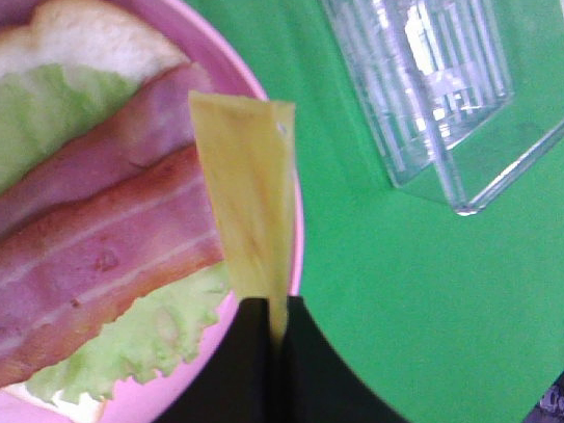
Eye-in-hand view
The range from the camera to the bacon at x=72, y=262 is 165 mm.
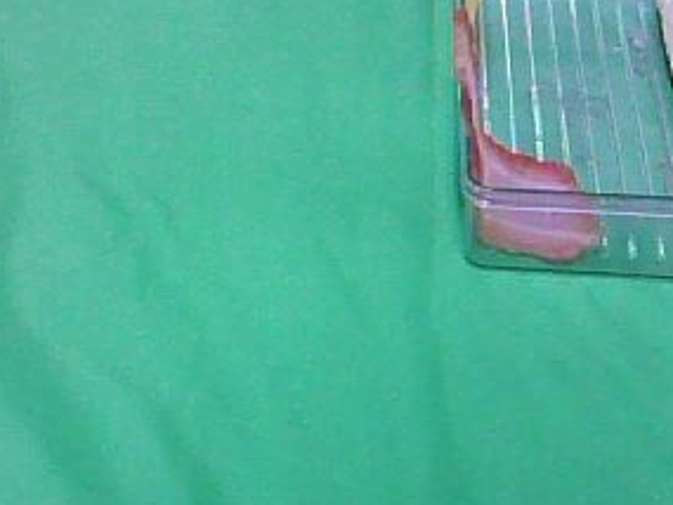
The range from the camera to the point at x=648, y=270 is 465 mm.
